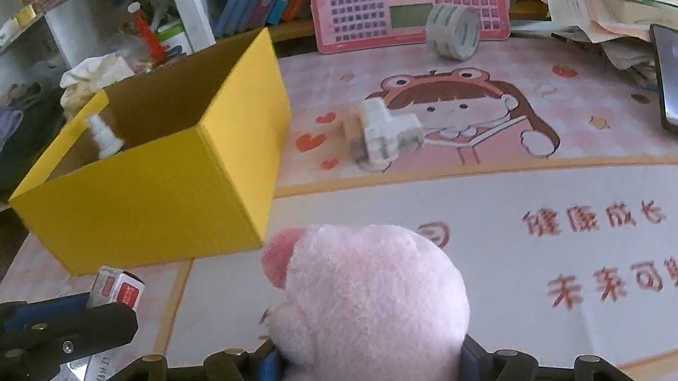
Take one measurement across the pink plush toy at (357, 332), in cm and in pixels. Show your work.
True size ~ 6.2 cm
Endpoints: (269, 336), (468, 328)
Size in the image = sqrt((468 - 269)**2 + (336 - 328)**2) = 199 px
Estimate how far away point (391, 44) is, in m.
0.543
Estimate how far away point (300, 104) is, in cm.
45.2
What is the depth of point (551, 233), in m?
0.263
